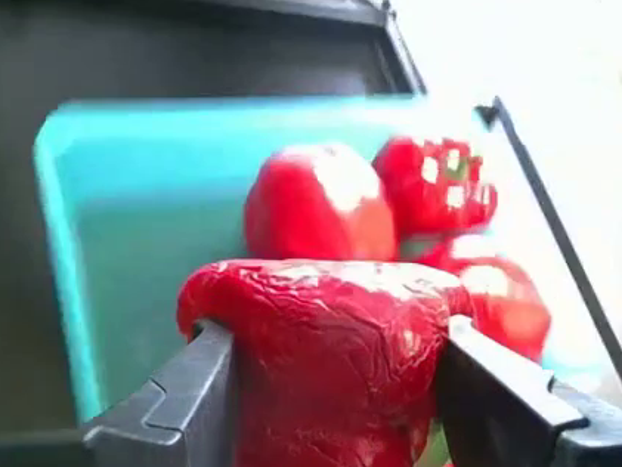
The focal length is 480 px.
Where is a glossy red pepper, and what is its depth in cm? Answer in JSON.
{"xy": [318, 213], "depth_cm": 20.2}
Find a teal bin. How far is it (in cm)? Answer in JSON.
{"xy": [148, 163], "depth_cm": 25.6}
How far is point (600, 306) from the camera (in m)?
1.650
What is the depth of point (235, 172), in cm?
28.5
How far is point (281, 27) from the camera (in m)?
0.364
